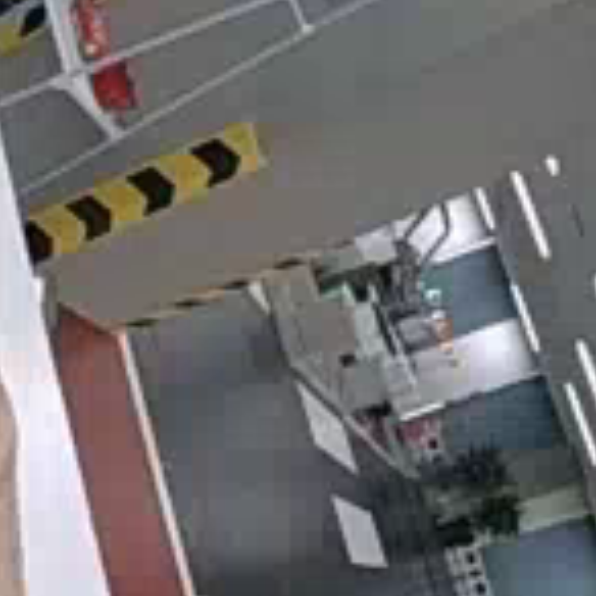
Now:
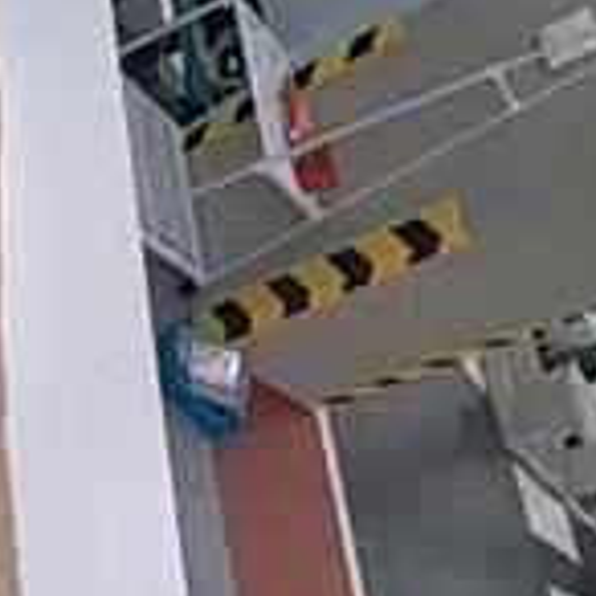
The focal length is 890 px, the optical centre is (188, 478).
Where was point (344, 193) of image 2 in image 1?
[143, 112]
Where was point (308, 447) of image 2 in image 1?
[113, 371]
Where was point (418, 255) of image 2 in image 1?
[217, 176]
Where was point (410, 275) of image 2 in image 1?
[209, 197]
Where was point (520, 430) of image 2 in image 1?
[302, 349]
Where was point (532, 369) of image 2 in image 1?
[310, 291]
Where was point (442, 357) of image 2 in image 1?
[239, 279]
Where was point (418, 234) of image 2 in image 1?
[216, 155]
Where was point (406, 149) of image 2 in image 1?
[203, 68]
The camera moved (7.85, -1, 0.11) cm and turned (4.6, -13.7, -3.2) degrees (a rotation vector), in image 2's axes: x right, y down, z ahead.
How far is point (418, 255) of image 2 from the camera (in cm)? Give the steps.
Match in image 1: (217, 176)
Lens distortion: small
With the camera's turn undone = (217, 176) rotated by (-4.6, 13.7, 3.2) degrees = (448, 252)
Disparity in x = 448 - 418 = 30 px
Pixels from centre = 448 - 188 = 260 px
Depth = (focal length × move right - pixels from centre × move ahead) / disparity = (890 × 7.85 - 260 × 0.11) / 30 = (6986.5 - 28.6) / 30 = 6957.9 / 30 = 231.9 cm
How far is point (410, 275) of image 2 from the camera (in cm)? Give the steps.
Match in image 1: (209, 197)
Lens distortion: small
With the camera's turn undone = (209, 197) rotated by (-4.6, 13.7, 3.2) degrees = (439, 273)
Disparity in x = 439 - 410 = 29 px
Pixels from centre = 439 - 188 = 251 px
Depth = (focal length × move right - pixels from centre × move ahead) / disparity = (890 × 7.85 - 251 × 0.11) / 29 = (6986.5 - 27.61) / 29 = 6958.89 / 29 = 240.0 cm
